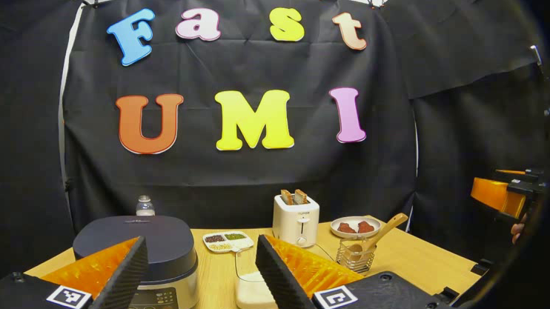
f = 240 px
**Question:** What is the distance between the camera and pixel (141, 157) in mm?
**Answer:** 883

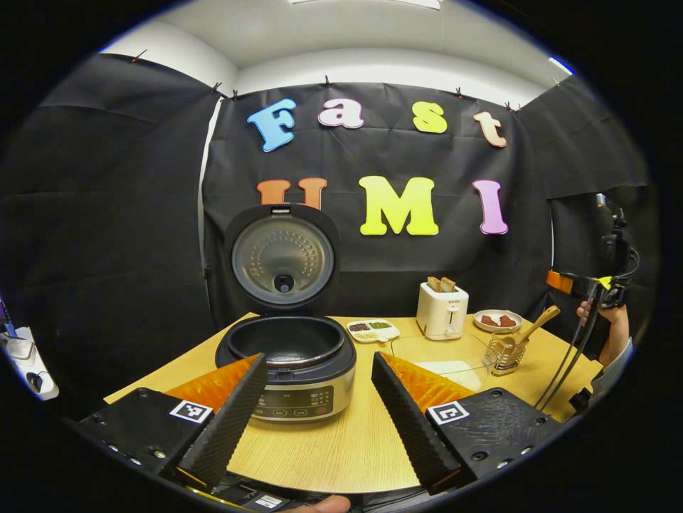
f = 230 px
**Question:** What is the distance between the camera and pixel (173, 224) in mm?
**Answer:** 774

